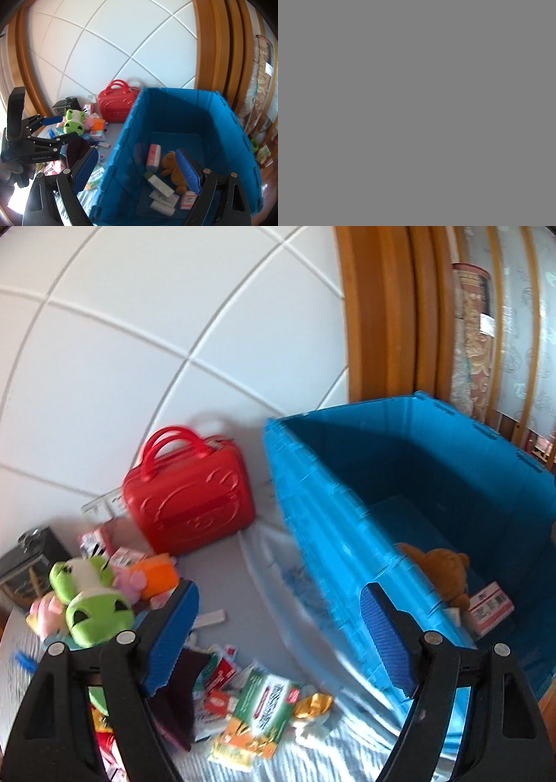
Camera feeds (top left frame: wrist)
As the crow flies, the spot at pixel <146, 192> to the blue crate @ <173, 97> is 46 cm.
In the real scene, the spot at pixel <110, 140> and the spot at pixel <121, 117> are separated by 16 cm, point to point.
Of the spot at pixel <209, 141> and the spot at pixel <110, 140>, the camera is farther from the spot at pixel <110, 140>.
